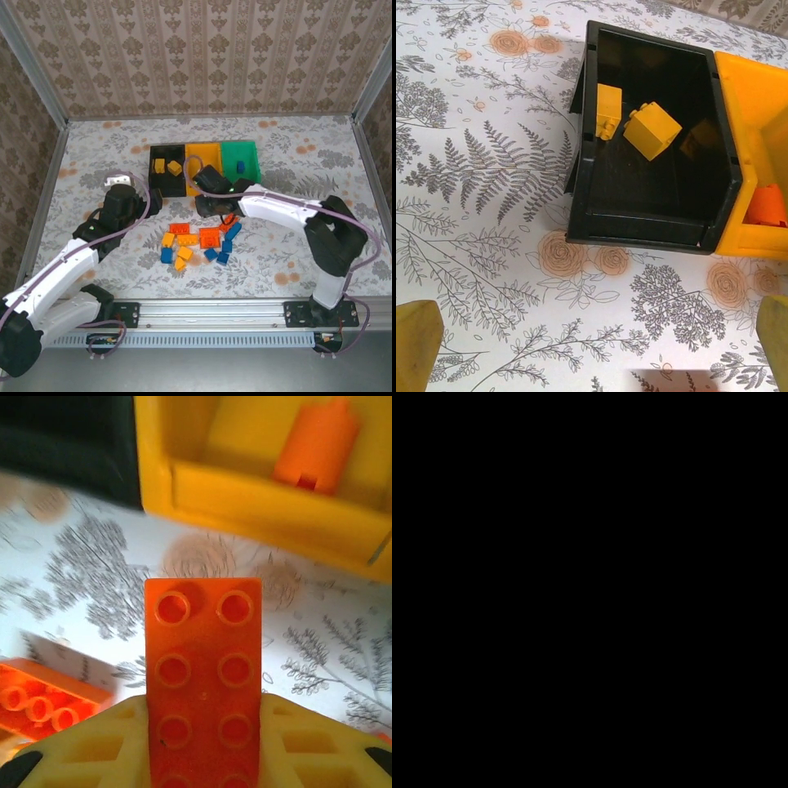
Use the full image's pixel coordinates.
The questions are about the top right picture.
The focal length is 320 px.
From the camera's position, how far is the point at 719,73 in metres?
0.28

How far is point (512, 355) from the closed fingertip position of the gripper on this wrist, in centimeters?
15.2

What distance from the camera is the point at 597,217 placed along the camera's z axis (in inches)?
8.93

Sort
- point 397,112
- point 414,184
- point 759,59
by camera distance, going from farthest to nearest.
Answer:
point 759,59 → point 397,112 → point 414,184

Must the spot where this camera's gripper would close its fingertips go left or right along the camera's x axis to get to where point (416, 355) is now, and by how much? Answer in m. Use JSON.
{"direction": "left", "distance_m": 0.048}

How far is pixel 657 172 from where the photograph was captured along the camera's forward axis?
310mm

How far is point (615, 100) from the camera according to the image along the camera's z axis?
0.29 metres

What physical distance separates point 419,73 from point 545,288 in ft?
0.77

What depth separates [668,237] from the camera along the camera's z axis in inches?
9.59

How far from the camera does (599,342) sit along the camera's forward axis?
0.23 metres

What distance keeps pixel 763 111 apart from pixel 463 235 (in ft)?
1.07

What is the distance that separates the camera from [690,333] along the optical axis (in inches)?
9.86

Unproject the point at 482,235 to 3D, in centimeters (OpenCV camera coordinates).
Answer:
(-8.4, 3.1, 24.6)

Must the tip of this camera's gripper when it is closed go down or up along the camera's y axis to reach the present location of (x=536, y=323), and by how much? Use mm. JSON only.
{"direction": "down", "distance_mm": 56}

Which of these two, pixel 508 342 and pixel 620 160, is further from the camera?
pixel 620 160

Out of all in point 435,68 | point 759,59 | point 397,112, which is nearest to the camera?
point 397,112

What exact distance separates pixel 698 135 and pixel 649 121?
0.151 ft

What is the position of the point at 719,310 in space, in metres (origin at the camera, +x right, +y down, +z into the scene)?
(0.107, 0.096, 0.265)

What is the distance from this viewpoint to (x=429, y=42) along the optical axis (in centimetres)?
31.8

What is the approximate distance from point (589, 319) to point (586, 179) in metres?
0.11

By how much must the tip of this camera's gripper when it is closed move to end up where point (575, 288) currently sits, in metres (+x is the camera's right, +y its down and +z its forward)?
(-0.015, 0.037, 0.151)

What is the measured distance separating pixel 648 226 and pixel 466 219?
0.462 feet

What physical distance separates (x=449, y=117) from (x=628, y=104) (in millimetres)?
178

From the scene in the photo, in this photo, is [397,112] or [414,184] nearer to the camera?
[414,184]

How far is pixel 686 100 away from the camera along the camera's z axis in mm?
310

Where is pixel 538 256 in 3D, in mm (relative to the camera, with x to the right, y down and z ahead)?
(-42, 47, 249)
